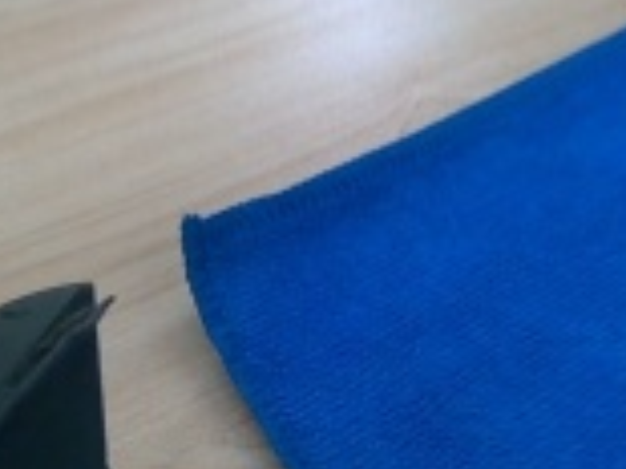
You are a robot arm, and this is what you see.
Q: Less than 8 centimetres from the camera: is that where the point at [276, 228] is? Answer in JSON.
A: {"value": false}
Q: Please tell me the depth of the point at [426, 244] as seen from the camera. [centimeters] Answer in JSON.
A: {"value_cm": 20.1}
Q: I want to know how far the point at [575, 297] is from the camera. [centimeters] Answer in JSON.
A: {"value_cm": 19.5}
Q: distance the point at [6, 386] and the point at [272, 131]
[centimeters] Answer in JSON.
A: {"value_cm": 15.5}
